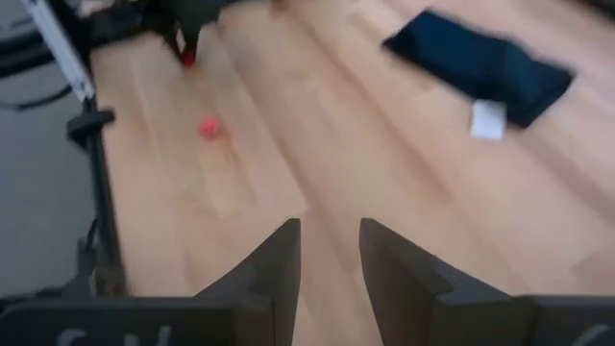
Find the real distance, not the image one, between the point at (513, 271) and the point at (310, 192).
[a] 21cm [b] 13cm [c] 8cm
a
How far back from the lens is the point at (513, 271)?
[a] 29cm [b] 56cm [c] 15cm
a
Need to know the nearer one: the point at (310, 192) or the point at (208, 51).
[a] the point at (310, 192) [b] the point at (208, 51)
a
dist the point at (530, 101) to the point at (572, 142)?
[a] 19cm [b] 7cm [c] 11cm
b
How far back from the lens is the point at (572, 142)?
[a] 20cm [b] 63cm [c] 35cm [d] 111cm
c
